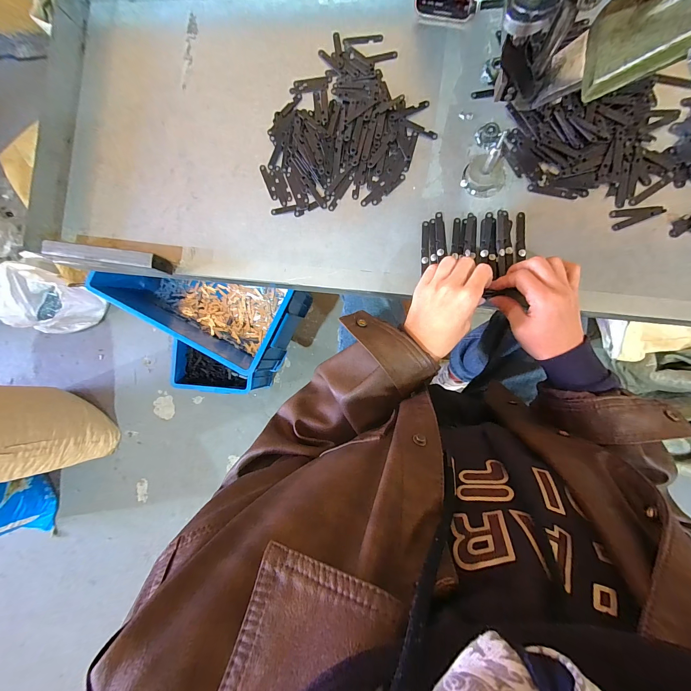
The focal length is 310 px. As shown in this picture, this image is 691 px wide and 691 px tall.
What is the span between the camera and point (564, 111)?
35.2 centimetres

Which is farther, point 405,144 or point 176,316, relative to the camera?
point 176,316

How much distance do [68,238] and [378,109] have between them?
48.1cm

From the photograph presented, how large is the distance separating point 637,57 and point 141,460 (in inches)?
66.74

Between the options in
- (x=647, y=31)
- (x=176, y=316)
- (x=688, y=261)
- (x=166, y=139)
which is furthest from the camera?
(x=176, y=316)

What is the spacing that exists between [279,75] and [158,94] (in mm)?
185

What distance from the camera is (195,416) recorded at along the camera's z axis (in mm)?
1318

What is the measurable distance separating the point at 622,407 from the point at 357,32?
0.544 metres

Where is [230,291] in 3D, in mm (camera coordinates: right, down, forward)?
(-400, -189, 1065)

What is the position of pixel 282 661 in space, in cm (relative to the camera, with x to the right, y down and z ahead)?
(-2.7, 13.5, 13.1)

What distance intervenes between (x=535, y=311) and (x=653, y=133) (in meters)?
0.266

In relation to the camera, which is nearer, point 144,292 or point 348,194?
point 348,194

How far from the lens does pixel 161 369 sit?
4.453 feet

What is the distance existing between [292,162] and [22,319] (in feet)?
5.480

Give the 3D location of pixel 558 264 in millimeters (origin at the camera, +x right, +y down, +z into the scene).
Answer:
(214, -81, 306)

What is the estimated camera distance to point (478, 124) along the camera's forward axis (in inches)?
14.60

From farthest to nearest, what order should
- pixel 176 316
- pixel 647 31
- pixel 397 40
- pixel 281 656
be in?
pixel 176 316, pixel 397 40, pixel 647 31, pixel 281 656

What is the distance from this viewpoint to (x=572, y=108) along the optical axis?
1.148ft

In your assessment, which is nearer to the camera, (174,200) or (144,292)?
(174,200)

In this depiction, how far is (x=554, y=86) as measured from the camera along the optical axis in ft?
0.777

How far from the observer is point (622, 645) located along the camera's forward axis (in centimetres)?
12.6

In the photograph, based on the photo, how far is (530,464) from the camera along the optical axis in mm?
237

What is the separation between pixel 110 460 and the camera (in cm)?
133.1
